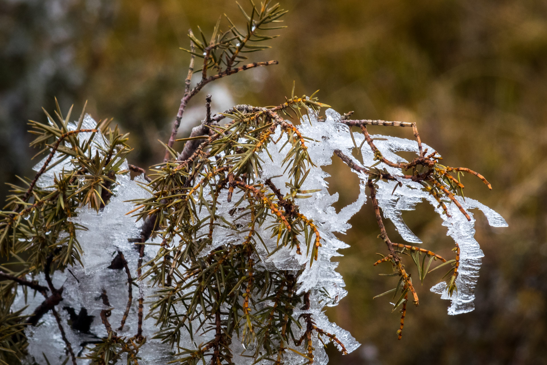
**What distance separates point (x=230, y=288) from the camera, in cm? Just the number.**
17.9

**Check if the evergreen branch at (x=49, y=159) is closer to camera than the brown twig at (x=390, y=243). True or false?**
False.

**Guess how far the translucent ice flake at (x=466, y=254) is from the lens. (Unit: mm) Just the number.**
180

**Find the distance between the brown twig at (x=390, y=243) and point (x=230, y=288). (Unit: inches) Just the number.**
2.2

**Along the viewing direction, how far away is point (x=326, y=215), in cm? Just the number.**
18.4

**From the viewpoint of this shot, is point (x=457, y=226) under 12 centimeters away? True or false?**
False.

